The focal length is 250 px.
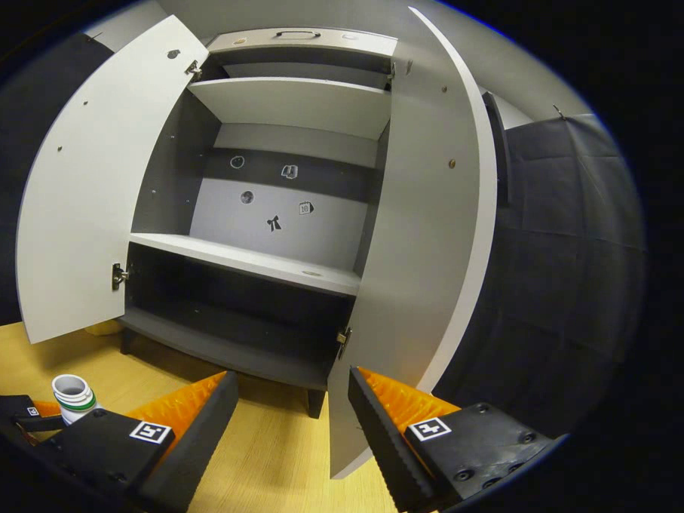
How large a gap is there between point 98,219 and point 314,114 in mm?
569

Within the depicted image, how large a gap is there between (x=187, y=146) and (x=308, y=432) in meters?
0.834

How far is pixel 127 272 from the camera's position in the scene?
1.133 feet

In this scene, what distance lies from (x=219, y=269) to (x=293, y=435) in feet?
1.742

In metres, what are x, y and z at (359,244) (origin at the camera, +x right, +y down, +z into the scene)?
(0.047, -0.035, 0.641)

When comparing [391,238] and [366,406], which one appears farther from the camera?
[391,238]

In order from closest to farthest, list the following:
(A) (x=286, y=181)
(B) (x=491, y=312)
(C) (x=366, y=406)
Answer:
(C) (x=366, y=406)
(A) (x=286, y=181)
(B) (x=491, y=312)

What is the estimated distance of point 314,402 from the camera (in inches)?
17.28

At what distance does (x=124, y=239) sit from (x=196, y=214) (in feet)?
0.928

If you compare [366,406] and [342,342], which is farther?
[342,342]

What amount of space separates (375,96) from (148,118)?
472 millimetres

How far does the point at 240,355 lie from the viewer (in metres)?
0.419

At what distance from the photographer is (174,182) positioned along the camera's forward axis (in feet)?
1.509

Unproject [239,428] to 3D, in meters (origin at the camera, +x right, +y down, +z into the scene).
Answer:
(-0.181, 0.398, 0.332)

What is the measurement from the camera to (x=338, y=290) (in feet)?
1.271

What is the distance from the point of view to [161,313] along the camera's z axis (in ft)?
1.445

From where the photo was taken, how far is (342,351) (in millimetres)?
377

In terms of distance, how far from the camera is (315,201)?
62.4 cm

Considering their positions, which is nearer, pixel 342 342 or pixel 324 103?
pixel 342 342

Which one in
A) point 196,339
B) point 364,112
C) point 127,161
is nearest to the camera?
point 127,161

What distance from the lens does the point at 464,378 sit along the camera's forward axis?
0.792 m

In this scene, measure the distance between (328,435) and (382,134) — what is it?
83.9cm

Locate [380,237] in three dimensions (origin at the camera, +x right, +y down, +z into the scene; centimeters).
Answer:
(5.5, -3.0, 33.5)
